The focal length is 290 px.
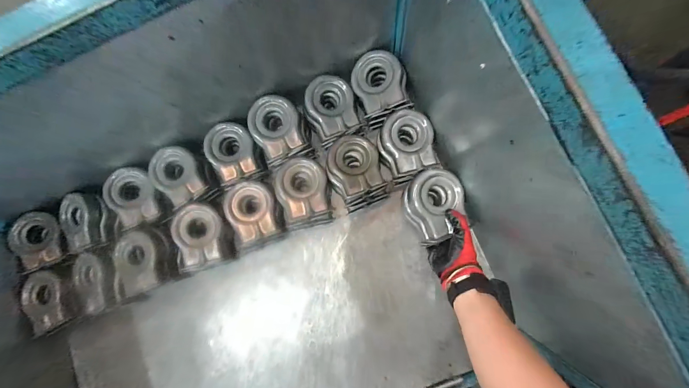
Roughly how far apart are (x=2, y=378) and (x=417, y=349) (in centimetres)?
77.8

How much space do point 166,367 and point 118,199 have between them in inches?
14.30

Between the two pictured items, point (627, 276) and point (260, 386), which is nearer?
point (627, 276)

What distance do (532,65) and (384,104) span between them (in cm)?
30.3

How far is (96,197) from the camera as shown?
2.010ft

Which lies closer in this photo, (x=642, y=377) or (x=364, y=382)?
(x=642, y=377)

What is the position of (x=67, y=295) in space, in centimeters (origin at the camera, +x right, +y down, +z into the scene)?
(-56.3, 20.6, 59.3)

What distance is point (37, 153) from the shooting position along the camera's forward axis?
0.502m

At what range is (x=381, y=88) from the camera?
1.789ft

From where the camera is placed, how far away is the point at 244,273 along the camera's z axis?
0.640 meters

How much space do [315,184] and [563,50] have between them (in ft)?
1.391

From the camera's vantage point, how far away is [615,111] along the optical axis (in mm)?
211

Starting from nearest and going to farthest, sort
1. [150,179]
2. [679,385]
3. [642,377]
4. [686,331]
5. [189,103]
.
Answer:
[686,331] < [679,385] < [642,377] < [189,103] < [150,179]

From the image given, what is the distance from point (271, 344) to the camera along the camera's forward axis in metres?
0.608

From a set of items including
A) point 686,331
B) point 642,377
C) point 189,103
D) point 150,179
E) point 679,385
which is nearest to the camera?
point 686,331

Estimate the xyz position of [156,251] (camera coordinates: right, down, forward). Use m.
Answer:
(-0.368, 0.111, 0.570)

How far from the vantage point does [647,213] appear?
20.3cm

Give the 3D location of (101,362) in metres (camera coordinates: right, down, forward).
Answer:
(-0.536, 0.372, 0.646)

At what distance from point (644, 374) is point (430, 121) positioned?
1.410ft

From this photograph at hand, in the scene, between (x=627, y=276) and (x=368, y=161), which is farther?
(x=368, y=161)

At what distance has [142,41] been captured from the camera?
35.3cm

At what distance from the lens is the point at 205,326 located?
0.627m

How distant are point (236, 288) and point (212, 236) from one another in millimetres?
136
